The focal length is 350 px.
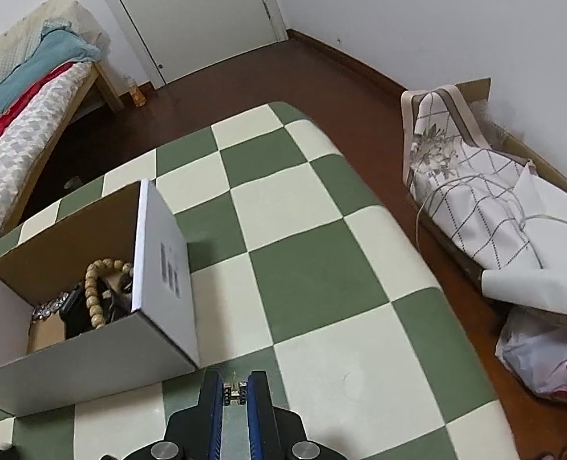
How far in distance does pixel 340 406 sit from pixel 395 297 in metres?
0.07

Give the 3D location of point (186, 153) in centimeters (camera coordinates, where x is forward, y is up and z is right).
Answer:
(39.4, 9.2, -11.0)

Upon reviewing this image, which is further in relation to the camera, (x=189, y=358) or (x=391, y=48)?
(x=391, y=48)

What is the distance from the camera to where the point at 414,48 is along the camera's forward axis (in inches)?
38.20

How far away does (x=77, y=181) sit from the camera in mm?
1428

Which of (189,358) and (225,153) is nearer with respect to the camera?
(189,358)

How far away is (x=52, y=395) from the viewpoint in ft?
0.59

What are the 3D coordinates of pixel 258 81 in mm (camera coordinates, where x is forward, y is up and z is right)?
(1699, 767, -107)

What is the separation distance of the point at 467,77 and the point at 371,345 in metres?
0.90

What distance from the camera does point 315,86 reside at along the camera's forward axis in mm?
1509

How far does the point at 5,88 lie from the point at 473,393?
2.25 meters

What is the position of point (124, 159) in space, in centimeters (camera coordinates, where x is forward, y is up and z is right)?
(148.1, 34.7, -70.9)

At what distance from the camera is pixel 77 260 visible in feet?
0.85

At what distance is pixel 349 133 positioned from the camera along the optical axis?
1181 millimetres

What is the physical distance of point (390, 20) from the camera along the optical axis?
100.6 centimetres

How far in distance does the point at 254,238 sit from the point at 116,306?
11.5cm

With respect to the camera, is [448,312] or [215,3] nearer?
[448,312]

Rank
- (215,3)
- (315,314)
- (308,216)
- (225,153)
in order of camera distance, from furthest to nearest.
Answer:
(215,3), (225,153), (308,216), (315,314)

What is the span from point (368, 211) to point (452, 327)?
109 millimetres

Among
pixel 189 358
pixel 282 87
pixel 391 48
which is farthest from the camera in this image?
pixel 282 87

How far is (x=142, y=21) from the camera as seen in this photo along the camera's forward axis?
177.7cm

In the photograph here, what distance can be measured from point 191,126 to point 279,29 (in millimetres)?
1130

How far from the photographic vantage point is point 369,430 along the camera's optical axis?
0.506 ft
